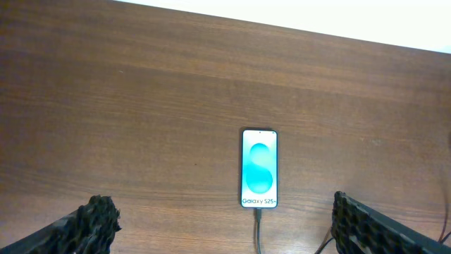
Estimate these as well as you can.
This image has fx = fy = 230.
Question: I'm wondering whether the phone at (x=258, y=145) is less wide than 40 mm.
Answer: Nope.

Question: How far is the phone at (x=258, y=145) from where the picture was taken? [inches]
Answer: It's roughly 18.9 in from the lens.

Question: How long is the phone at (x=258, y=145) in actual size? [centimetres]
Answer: Somewhere around 15.8 cm.

